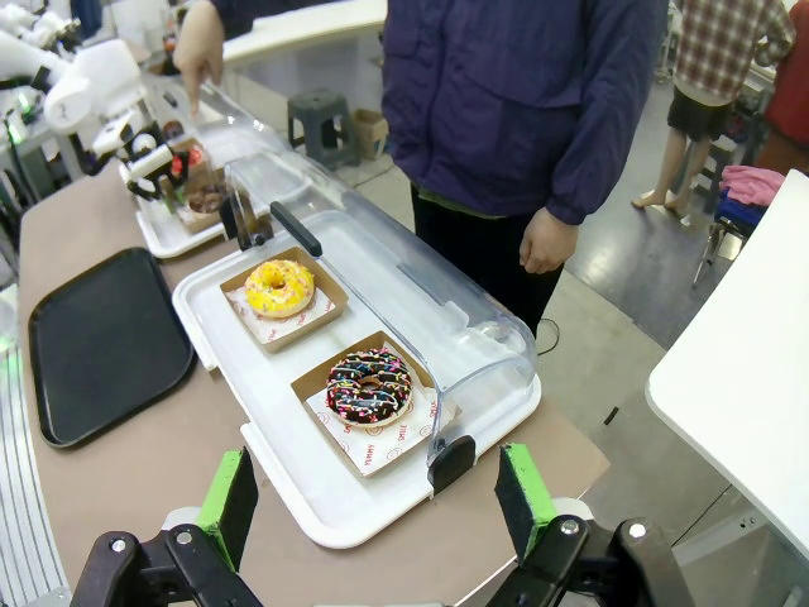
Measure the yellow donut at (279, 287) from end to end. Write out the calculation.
True size ≈ 9.3 cm
Endpoints: (245, 288), (314, 288)
Size in pixels = 314 - 245 = 69 px
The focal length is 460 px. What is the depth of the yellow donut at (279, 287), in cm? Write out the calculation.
Depth = focal length × true size / size in pixels = 460 × 9.3 / 69 = 62.0 cm
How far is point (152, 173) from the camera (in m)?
0.645
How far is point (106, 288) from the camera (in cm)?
65.4
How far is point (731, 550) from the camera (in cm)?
109.9
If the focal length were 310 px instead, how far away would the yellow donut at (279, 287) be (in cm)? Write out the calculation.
Depth = focal length × true size / size in pixels = 310 × 9.3 / 69 = 41.8 cm
